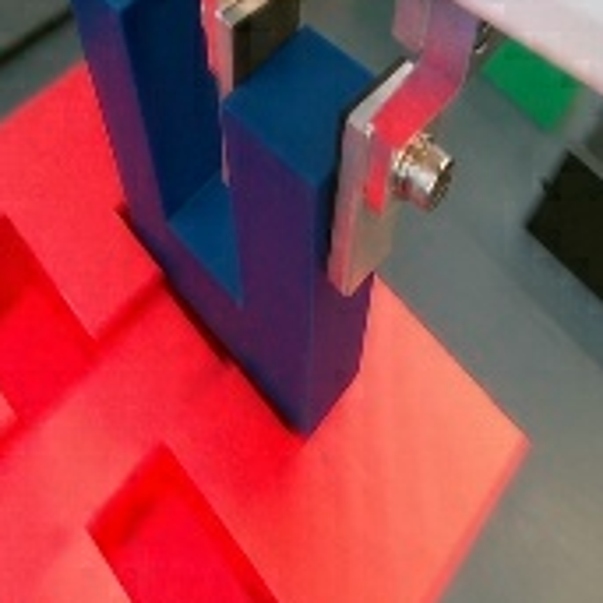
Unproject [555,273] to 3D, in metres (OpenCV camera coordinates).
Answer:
(0.139, -0.011, 0.311)

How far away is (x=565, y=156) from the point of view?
0.930 ft

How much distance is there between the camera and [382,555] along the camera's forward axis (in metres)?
0.19

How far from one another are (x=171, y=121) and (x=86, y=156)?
7.6 centimetres

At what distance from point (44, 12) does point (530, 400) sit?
327mm

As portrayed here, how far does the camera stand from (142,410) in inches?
8.13

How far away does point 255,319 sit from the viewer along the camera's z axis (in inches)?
7.12

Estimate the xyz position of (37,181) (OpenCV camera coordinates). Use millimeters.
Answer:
(-113, -39, 230)

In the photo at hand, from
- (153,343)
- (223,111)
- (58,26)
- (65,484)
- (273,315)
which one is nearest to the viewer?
(223,111)

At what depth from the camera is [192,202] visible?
20.6 cm

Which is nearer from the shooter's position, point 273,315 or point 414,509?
point 273,315

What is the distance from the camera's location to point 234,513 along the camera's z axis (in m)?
0.19

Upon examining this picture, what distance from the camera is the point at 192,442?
0.20 m

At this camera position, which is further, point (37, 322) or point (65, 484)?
point (37, 322)

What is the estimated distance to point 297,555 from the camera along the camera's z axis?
0.18 m

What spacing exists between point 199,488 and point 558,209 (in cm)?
22.0

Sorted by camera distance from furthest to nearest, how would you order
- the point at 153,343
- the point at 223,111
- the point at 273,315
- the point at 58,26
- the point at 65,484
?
the point at 58,26
the point at 153,343
the point at 65,484
the point at 273,315
the point at 223,111

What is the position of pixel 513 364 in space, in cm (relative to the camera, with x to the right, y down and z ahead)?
(10.7, 2.4, 28.5)

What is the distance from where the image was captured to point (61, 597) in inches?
6.67

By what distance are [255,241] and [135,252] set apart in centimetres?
8.8

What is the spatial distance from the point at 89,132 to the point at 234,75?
137mm

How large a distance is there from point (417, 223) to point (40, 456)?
21.3 centimetres

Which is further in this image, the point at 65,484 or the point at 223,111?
the point at 65,484
